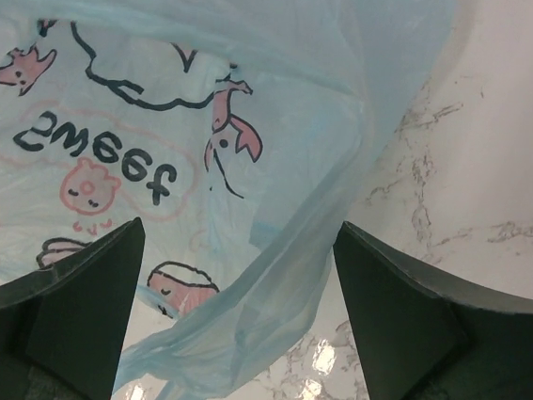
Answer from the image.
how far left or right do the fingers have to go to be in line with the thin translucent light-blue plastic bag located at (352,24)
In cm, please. right by 7.7 centimeters
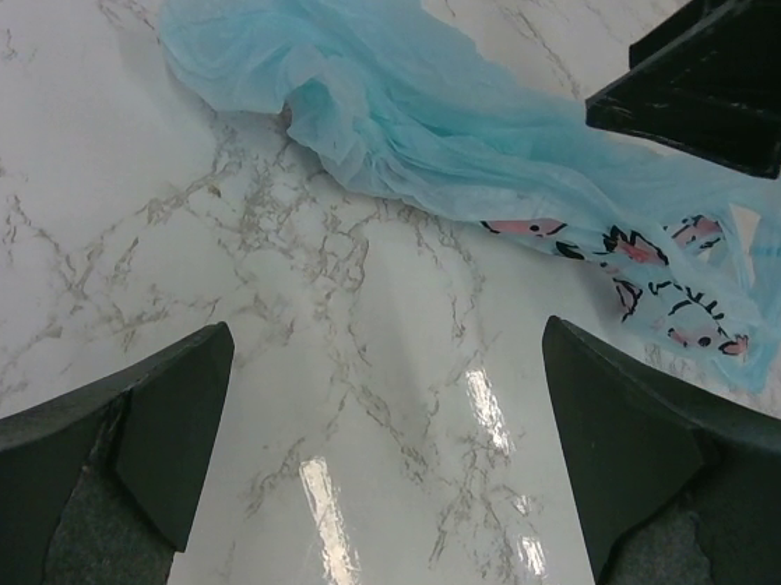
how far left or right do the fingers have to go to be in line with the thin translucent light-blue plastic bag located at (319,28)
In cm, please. left by 3.3 centimeters
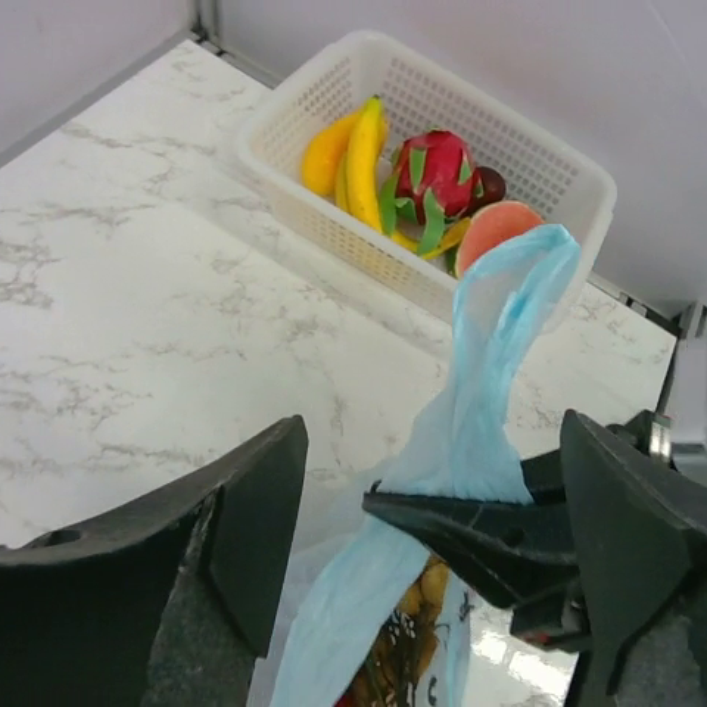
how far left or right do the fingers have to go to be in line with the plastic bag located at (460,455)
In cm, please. right by 1.0 centimeters
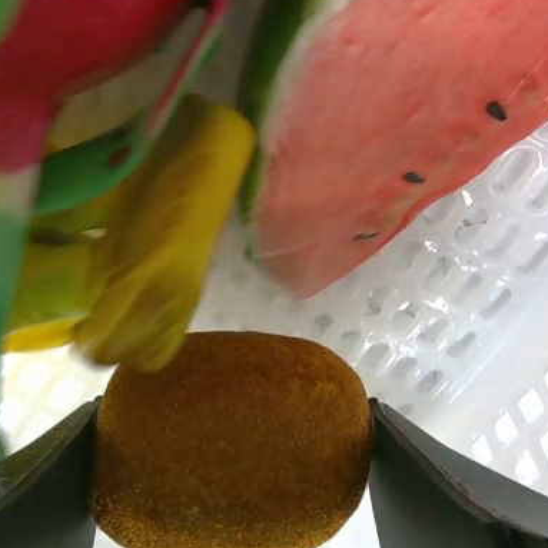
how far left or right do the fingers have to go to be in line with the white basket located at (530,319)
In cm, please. right by 8.0 centimeters
